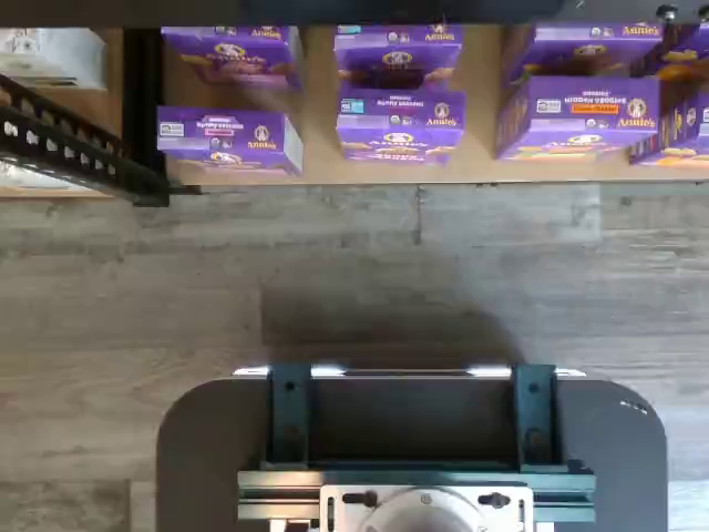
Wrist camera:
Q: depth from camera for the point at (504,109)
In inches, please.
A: Somewhere near 34.7 inches.
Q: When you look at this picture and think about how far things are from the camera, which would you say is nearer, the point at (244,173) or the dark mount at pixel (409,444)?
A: It looks like the dark mount at pixel (409,444) is nearer.
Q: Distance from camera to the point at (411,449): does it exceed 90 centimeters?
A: No
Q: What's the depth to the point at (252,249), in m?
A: Its depth is about 1.029 meters.
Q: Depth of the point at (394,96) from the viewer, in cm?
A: Roughly 73.4 centimeters from the viewpoint.
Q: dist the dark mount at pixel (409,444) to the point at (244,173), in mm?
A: It comes to 475 millimeters.
